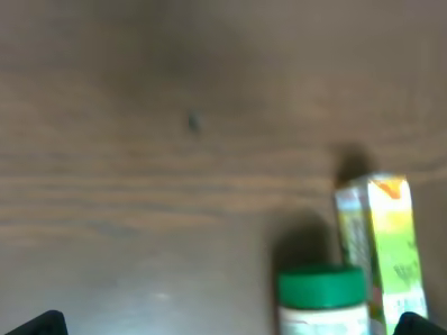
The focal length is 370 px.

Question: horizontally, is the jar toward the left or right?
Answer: Right.

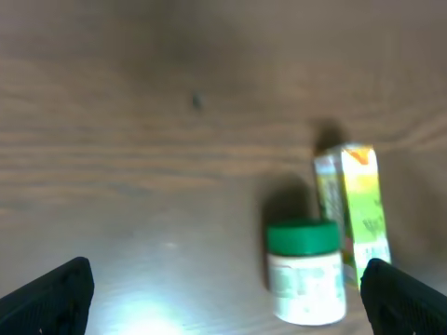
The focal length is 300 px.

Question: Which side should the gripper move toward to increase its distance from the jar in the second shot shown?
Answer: Left.

